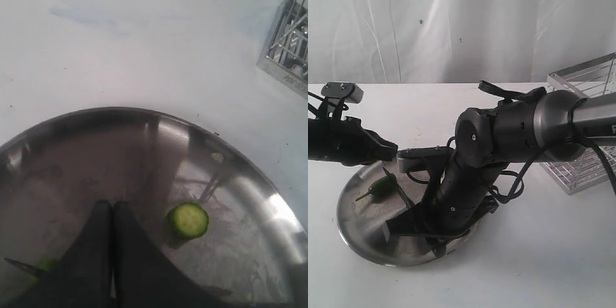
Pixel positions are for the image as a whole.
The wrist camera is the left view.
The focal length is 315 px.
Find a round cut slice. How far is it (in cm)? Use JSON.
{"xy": [187, 220], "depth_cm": 21.5}
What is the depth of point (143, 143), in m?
0.246
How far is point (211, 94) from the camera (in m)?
0.302
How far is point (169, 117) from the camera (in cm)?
25.1
